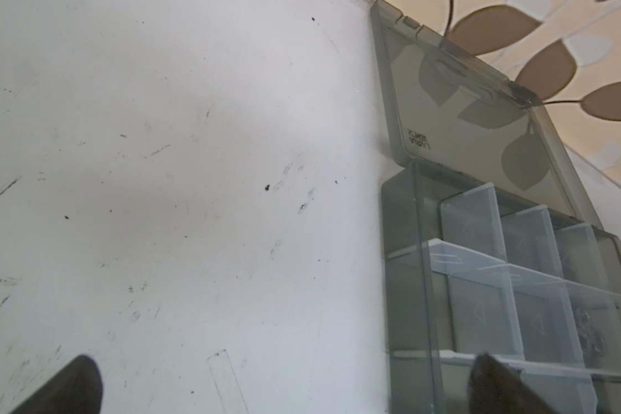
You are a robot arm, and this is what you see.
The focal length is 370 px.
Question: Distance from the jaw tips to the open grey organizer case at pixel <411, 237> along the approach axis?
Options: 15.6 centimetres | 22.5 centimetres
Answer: 15.6 centimetres

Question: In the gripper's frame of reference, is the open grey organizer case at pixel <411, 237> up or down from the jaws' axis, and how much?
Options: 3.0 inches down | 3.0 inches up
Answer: 3.0 inches down

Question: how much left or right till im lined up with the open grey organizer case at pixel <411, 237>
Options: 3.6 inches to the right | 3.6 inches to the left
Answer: 3.6 inches to the right

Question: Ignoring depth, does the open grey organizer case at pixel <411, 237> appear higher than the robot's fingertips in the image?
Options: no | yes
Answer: yes

